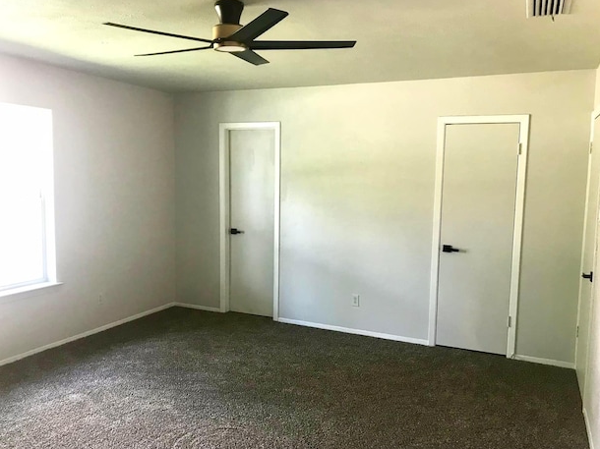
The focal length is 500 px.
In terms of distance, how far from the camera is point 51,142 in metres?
4.17

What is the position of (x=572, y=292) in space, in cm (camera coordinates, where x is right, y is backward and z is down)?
(216, -397, 54)

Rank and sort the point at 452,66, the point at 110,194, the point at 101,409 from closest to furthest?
the point at 101,409
the point at 452,66
the point at 110,194

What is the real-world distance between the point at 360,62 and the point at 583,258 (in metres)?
2.27

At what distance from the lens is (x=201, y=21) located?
279 centimetres

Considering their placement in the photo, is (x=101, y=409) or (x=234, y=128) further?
(x=234, y=128)

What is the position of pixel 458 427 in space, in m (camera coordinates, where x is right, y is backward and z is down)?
(0.96, -3.01, 1.23)

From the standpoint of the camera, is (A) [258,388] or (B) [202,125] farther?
(B) [202,125]

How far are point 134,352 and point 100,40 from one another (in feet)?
8.06

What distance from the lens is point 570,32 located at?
2.87 metres

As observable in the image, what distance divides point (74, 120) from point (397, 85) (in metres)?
2.86

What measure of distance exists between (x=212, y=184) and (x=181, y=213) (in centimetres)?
55

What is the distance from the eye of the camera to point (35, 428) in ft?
9.50

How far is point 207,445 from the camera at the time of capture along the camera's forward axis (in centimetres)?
275

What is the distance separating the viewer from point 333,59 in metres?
3.64

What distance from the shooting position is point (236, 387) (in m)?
3.51

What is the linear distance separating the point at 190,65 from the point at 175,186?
1.93 meters

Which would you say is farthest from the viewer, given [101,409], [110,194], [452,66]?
[110,194]

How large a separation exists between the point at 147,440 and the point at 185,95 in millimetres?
3721

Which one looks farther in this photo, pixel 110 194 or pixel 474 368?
pixel 110 194

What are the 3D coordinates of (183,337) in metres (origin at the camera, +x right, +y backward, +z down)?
(-1.07, -4.58, 1.04)

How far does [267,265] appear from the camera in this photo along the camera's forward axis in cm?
526

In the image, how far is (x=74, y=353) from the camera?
4115 mm
